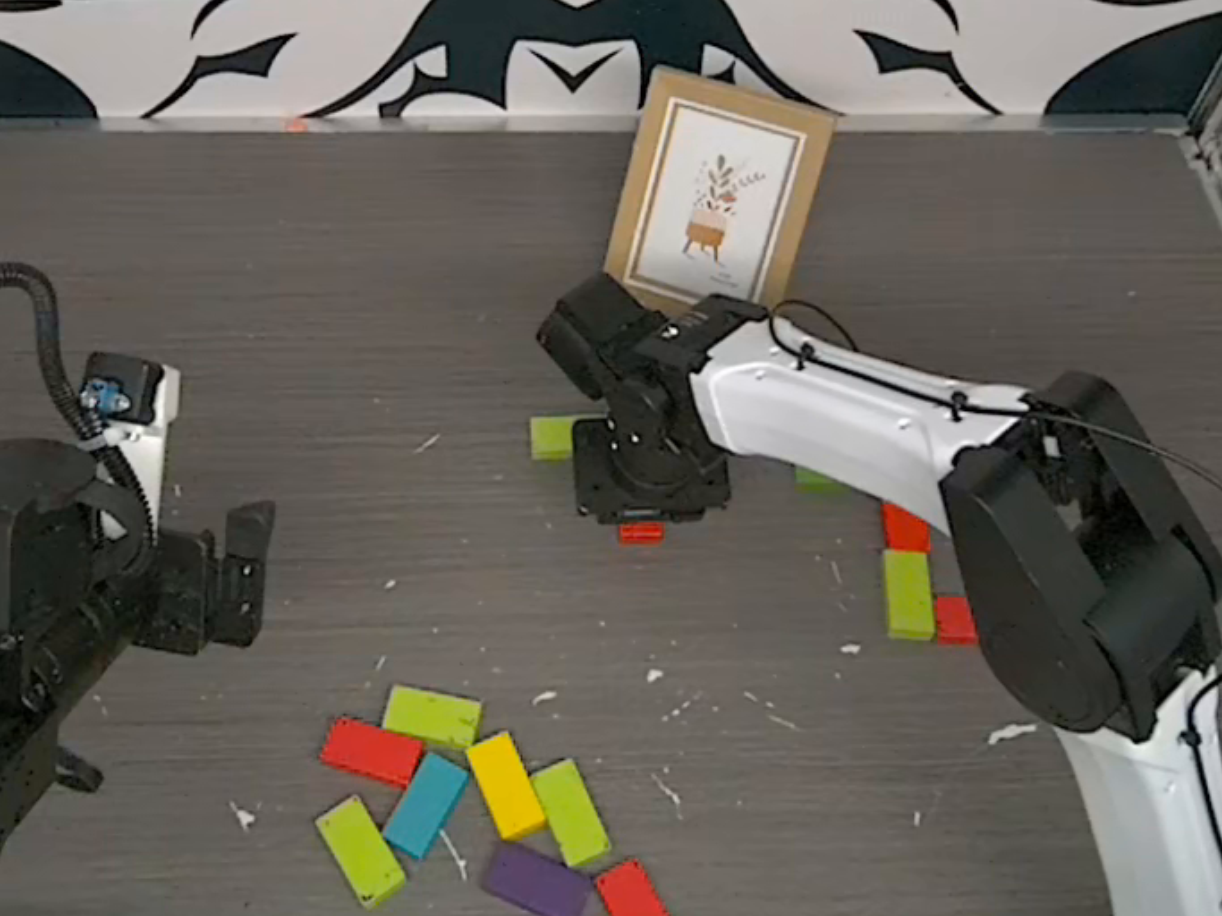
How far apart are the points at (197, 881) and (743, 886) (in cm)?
33.7
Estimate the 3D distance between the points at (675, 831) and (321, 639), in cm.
26.4
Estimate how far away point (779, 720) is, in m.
0.894
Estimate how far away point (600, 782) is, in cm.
86.8
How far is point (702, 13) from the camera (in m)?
1.181
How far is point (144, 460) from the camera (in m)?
0.657
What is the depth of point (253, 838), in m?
0.849
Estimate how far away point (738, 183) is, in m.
1.046
